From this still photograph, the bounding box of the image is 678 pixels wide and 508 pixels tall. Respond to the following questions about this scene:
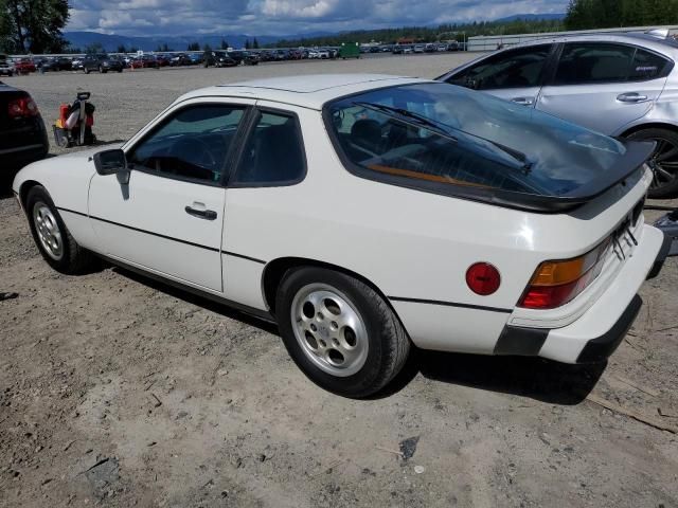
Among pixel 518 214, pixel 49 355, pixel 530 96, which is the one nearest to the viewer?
pixel 518 214

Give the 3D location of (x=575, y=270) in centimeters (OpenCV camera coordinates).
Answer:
(95, 7, 235)

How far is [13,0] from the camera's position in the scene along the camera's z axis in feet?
246

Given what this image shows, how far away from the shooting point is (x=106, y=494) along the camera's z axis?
2482 mm

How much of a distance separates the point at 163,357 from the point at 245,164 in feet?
4.23

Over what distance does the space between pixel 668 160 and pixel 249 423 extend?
16.1ft

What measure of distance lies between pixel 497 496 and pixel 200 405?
1533mm

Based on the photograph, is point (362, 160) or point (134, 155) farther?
point (134, 155)

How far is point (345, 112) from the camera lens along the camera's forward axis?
2992mm

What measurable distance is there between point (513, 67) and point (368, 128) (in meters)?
3.99

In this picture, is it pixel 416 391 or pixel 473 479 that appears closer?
pixel 473 479

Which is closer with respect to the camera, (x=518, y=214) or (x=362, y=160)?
(x=518, y=214)

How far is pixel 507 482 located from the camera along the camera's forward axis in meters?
2.43

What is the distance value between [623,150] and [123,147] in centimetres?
306

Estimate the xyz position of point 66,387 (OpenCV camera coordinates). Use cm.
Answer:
(-151, 74, 324)

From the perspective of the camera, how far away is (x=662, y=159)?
5.69m

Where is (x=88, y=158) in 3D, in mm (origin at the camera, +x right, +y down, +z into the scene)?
(-1791, -685, 4188)

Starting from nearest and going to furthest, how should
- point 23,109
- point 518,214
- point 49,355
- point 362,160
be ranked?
point 518,214, point 362,160, point 49,355, point 23,109

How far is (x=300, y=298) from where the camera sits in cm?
299

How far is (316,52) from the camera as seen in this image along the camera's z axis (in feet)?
227

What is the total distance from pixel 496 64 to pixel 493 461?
4995mm

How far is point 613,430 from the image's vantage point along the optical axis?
272 cm

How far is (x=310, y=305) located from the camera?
2986 mm
